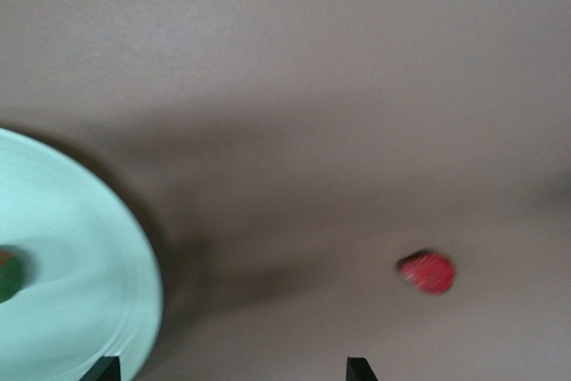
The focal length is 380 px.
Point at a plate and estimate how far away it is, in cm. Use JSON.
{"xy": [14, 354], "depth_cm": 24.1}
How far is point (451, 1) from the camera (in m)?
0.23
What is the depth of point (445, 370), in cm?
33.1
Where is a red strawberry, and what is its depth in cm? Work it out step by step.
Position in the image: (429, 270)
Endpoints: (400, 260), (453, 280)
Size in the image = √((453 - 400)² + (280 - 260)²) = 57 px
Actual size ≈ 3.9 cm
Depth = focal length · actual size / size in the image = 380 · 3.9 / 57 = 26.0 cm
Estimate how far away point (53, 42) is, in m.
0.20
